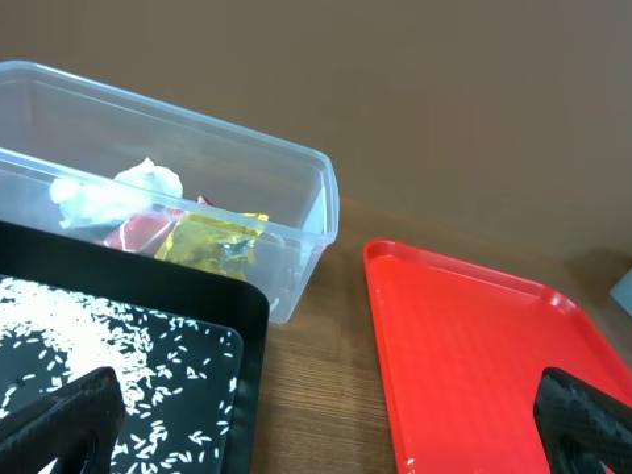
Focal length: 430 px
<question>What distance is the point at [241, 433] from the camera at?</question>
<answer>~25.2 cm.</answer>
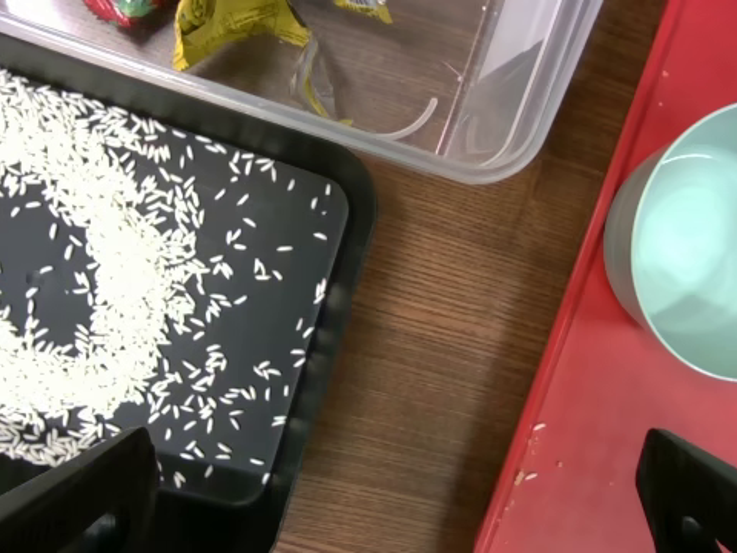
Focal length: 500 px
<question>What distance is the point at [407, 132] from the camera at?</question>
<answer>~23.0 cm.</answer>
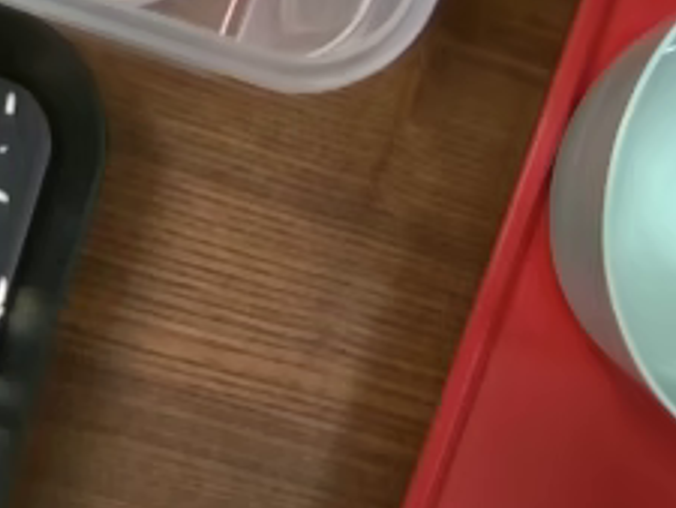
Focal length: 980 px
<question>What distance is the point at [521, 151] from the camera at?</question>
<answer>~26.2 cm.</answer>
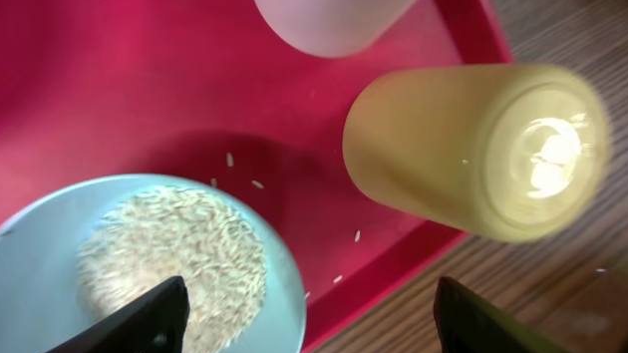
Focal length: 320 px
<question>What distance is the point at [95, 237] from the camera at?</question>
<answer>~13.9 cm.</answer>
